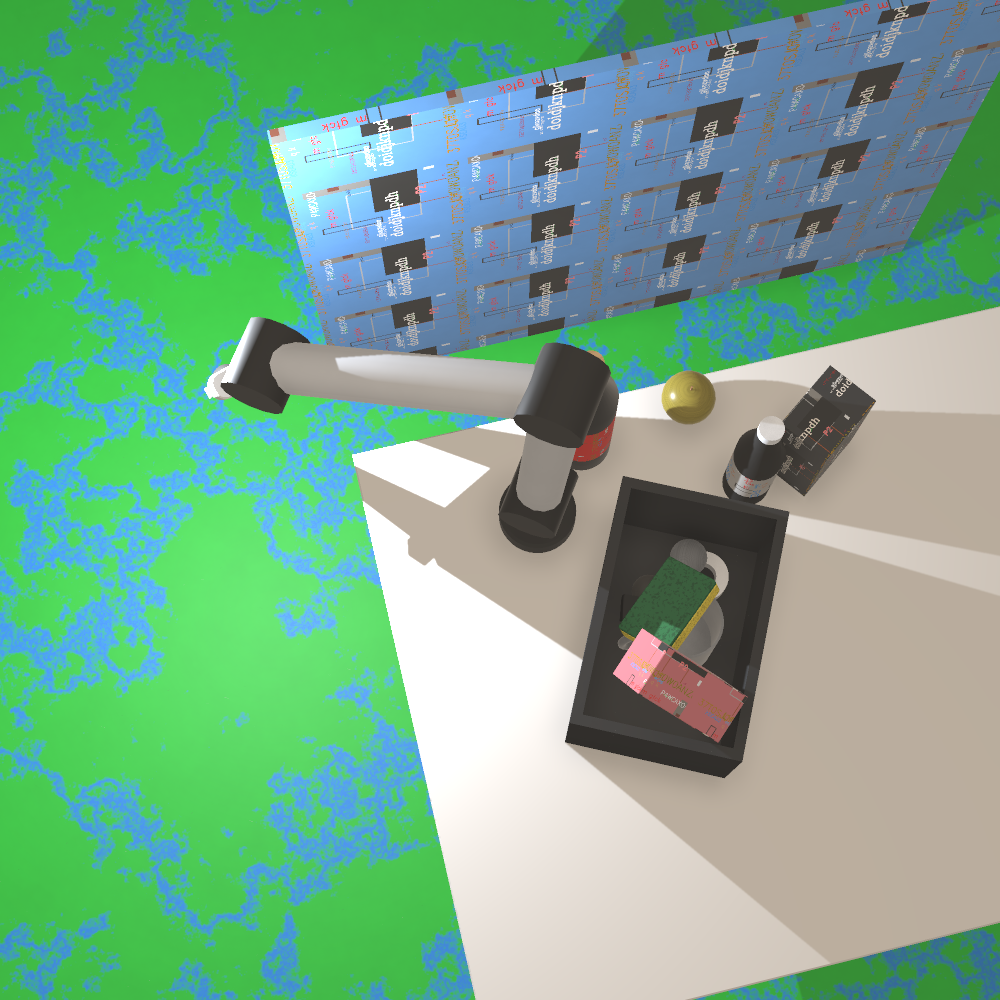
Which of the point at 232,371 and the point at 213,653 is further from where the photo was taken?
the point at 213,653

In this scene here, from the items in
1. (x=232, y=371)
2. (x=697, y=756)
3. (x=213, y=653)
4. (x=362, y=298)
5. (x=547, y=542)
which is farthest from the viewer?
(x=213, y=653)

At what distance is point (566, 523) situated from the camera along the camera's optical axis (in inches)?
86.58

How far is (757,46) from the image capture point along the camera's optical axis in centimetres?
220.7

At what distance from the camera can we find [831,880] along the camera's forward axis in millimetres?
2117

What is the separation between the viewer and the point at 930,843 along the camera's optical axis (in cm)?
212.8

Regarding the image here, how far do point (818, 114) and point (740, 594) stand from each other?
70.9 cm

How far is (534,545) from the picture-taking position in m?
2.193

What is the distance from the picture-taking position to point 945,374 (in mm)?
2286

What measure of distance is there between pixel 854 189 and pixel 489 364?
3.818ft

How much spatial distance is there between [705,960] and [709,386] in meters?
0.706

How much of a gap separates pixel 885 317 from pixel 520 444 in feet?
3.342

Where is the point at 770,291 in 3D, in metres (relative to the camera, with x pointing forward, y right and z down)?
(3.034, 0.468, -0.360)

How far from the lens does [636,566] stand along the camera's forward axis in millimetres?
2217

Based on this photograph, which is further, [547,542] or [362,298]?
[362,298]

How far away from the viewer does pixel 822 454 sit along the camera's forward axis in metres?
2.085

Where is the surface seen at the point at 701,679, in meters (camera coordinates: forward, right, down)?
(1.959, 0.225, 0.200)
